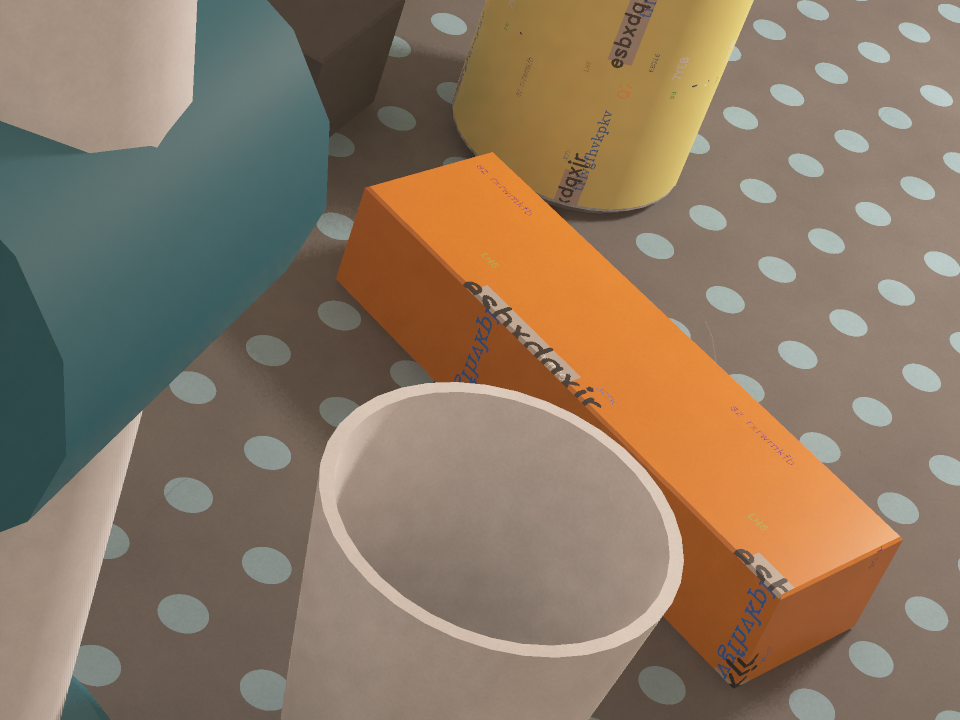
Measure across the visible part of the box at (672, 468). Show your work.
Physical size ≈ 16.9 cm
Edges: (386, 182), (838, 634)
Size in pixels = sqrt((838 - 386)^2 + (634 - 182)^2) = 639 px
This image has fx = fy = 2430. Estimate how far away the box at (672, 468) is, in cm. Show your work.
Distance from the camera = focal length * physical size / size in pixels = 2430 * 16.9 / 639 = 64.3 cm
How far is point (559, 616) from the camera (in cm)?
52.8
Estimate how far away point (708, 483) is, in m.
0.60
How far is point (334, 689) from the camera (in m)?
0.49
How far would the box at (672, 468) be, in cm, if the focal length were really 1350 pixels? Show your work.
Distance from the camera = focal length * physical size / size in pixels = 1350 * 16.9 / 639 = 35.7 cm
